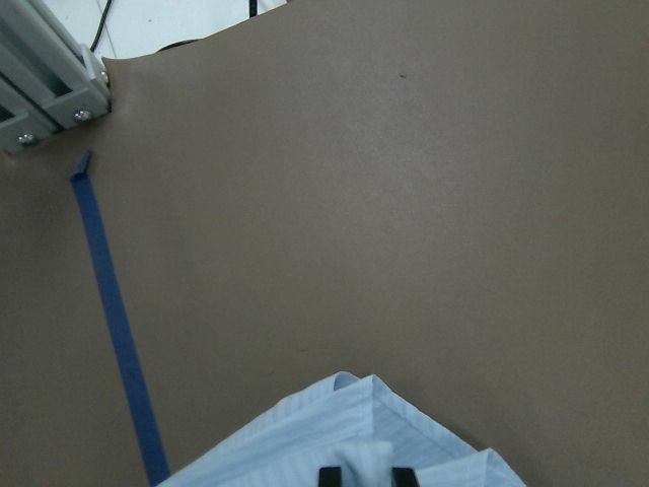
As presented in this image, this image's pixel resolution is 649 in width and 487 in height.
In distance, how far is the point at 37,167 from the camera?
0.262 m

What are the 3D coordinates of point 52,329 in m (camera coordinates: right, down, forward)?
(-0.135, 0.043, 0.231)

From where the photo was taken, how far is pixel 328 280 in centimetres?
22.6

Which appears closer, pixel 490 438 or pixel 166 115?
pixel 490 438

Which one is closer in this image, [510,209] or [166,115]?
[510,209]

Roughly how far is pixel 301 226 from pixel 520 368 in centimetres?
12.0

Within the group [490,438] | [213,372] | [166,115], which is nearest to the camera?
[490,438]

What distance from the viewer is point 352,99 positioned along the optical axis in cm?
25.7

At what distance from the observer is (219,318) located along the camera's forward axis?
0.737ft

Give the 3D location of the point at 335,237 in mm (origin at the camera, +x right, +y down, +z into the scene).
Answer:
(5, -2, 232)

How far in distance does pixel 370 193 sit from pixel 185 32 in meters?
0.282

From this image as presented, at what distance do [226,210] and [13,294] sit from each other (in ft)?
0.383

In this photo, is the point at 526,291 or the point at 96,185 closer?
the point at 526,291

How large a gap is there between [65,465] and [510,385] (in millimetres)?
201

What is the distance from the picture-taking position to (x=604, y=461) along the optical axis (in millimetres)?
189

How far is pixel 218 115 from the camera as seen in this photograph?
26.2cm

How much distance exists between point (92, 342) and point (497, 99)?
23.9 centimetres

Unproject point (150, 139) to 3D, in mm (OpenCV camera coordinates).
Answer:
(-98, -57, 261)

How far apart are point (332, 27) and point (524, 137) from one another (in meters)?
0.126

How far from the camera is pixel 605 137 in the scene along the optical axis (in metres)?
0.235

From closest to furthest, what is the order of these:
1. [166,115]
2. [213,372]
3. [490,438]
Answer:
[490,438], [213,372], [166,115]

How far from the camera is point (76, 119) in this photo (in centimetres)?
25.6

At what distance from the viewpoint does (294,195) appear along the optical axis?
242 millimetres
